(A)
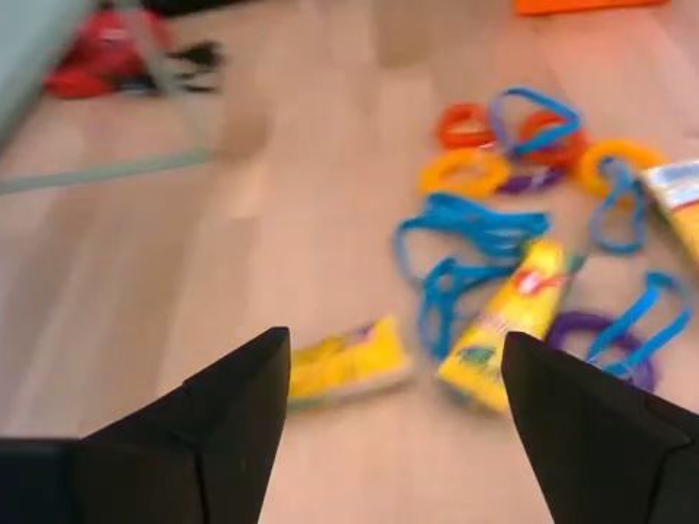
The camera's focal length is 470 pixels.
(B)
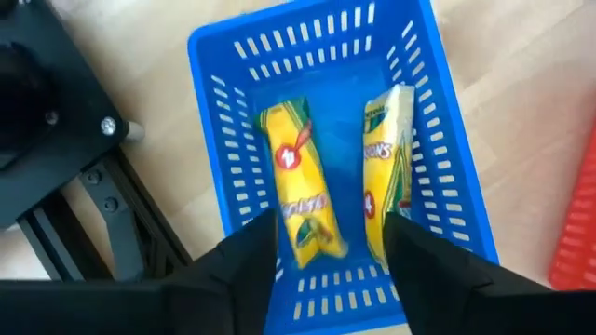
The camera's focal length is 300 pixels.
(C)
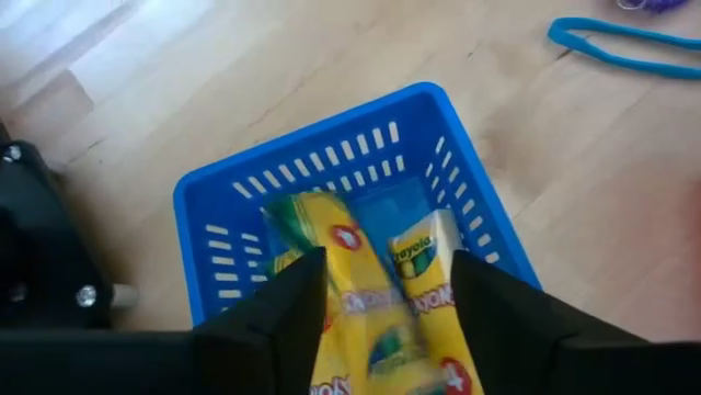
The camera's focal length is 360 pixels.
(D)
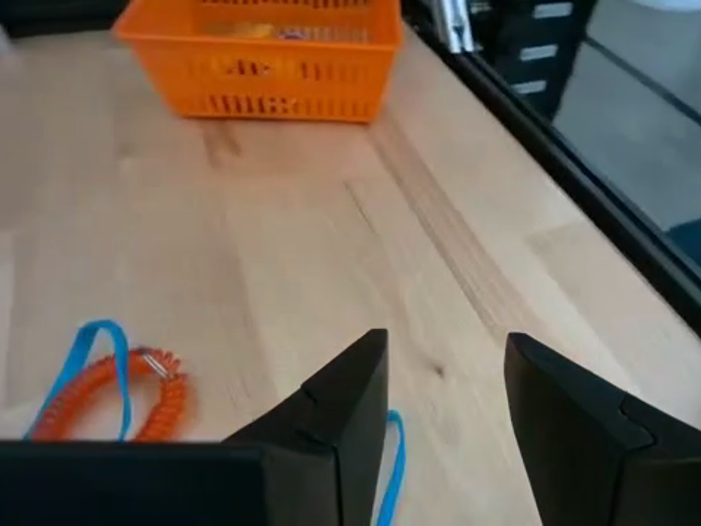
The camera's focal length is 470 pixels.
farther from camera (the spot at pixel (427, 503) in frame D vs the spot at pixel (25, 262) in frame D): the spot at pixel (25, 262) in frame D
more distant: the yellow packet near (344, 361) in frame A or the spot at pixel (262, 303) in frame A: the spot at pixel (262, 303) in frame A
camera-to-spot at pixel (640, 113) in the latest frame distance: 60.5 inches
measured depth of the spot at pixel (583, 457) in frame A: 3.0 inches
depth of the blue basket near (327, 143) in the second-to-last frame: 5.1 inches
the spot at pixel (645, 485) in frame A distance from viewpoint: 2.4 inches
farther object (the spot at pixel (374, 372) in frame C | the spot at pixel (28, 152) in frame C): the spot at pixel (28, 152) in frame C
